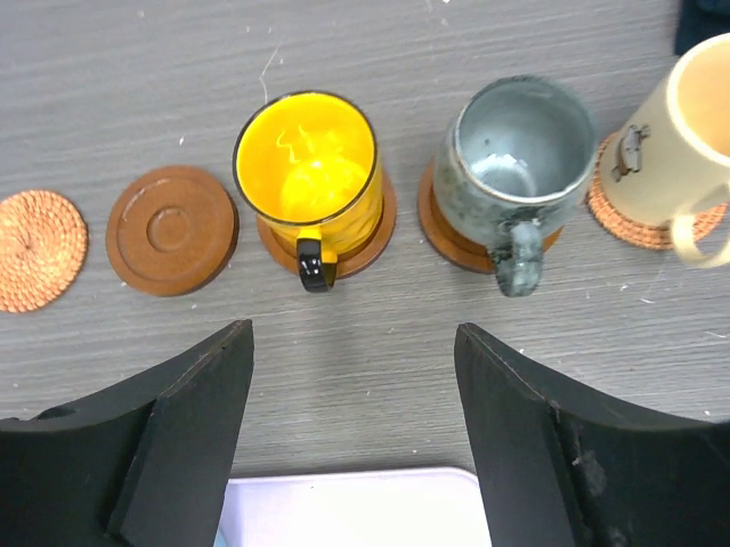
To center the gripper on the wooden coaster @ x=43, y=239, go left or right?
left

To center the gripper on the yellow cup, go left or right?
left

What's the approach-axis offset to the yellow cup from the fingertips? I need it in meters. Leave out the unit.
0.202

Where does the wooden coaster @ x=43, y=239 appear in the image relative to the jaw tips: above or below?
above

